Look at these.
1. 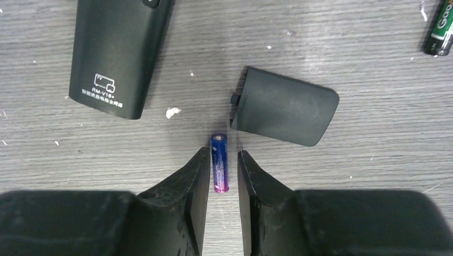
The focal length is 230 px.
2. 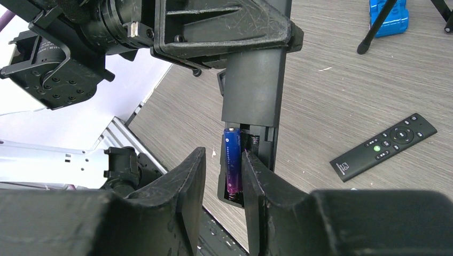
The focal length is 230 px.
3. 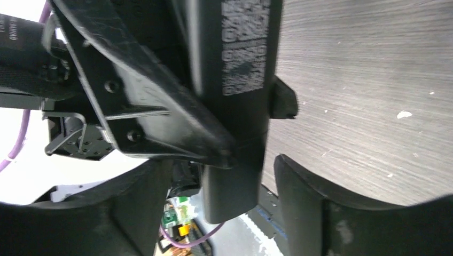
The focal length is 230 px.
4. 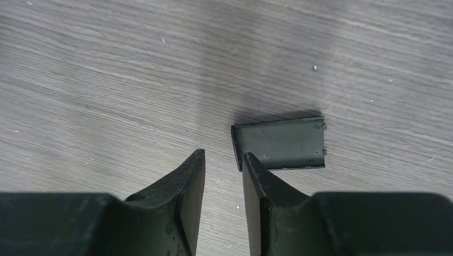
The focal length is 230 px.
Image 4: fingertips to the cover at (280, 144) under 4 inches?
Yes.

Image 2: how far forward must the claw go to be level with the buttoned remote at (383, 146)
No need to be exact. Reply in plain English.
Approx. 5 inches.

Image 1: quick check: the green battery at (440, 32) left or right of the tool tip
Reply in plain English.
Right, I think.

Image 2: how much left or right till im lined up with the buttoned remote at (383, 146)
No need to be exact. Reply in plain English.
Roughly 10 inches to the right for the buttoned remote at (383, 146).

